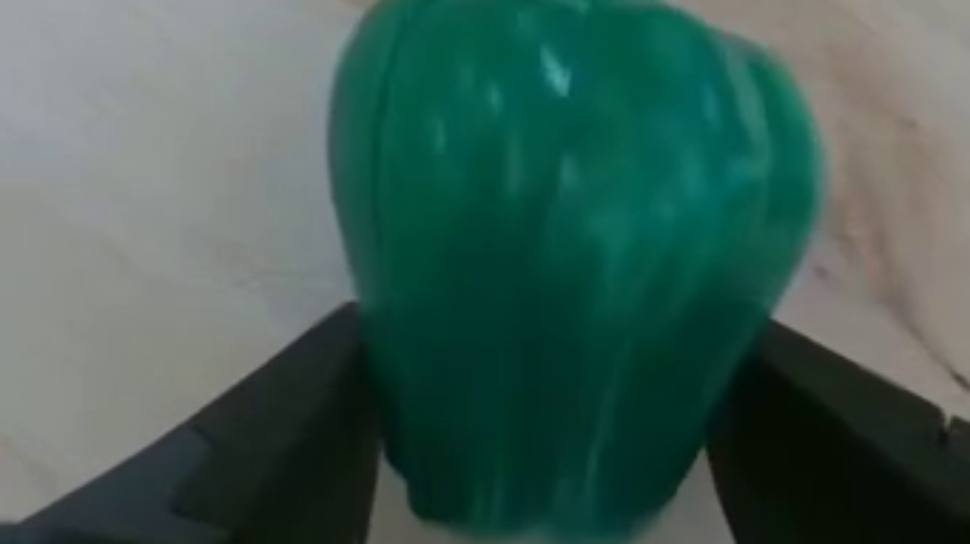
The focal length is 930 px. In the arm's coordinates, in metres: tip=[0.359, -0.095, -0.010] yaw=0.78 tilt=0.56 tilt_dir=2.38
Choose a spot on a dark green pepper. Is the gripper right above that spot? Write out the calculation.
Dark green pepper: pixel (561, 266)
Spot straight below the gripper: (543, 334)
Error right in the picture ~ -0.002 m
Error up in the picture ~ 0.004 m
Picture right, in the arm's axes = (cos(yaw), sin(yaw)) = (cos(0.78), sin(0.78)) = (0.711, 0.703)
Picture up, in the arm's axes = (-sin(yaw), cos(yaw)) = (-0.703, 0.711)
Move = error right * picture right + error up * picture up = -0.002 * (0.711, 0.703) + 0.004 * (-0.703, 0.711) = (-0.004, 0.001) m
Target = tip + move = (0.359, -0.095) + (-0.004, 0.001) = (0.355, -0.094) m
Length of the move = sqrt((-0.004)**2 + 0.001**2) = 0.004 m
Lined up (within 0.02 m)? 0.004 < 0.02, so yes
